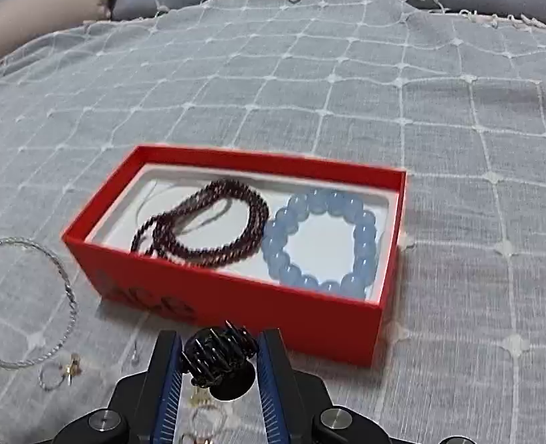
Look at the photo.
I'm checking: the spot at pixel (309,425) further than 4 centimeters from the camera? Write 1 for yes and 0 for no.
1
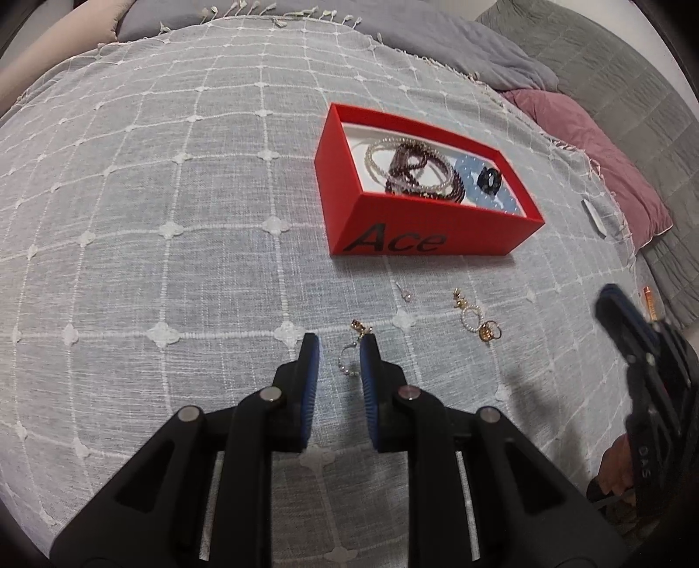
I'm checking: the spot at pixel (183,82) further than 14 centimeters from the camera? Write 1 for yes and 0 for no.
1
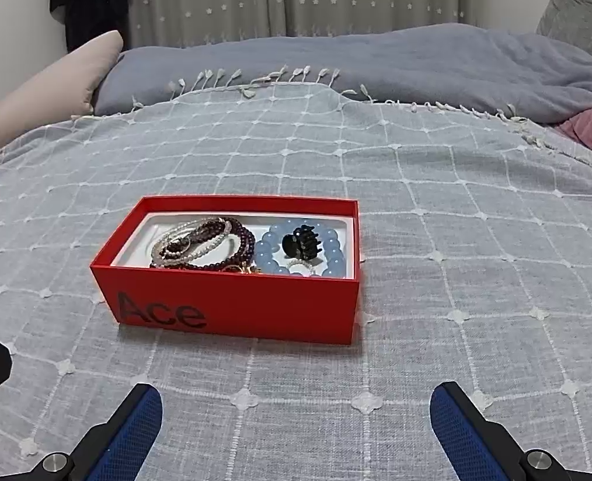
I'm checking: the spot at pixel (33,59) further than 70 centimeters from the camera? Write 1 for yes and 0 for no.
1
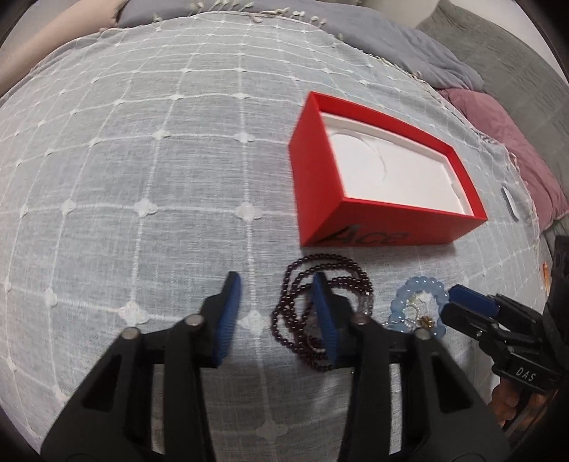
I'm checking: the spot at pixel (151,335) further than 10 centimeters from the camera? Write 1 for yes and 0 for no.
0
